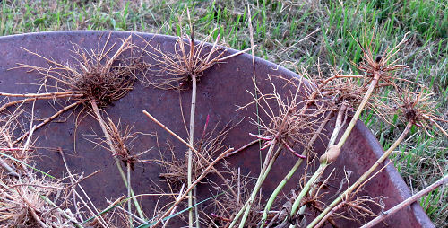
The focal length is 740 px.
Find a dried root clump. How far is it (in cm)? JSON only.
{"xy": [91, 74], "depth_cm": 111.4}
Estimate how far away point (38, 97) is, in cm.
111.9
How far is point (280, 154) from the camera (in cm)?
107.1
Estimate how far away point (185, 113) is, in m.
1.14
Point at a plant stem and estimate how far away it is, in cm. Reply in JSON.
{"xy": [115, 157], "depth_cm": 110.2}
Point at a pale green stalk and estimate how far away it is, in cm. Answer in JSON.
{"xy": [340, 143], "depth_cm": 92.4}
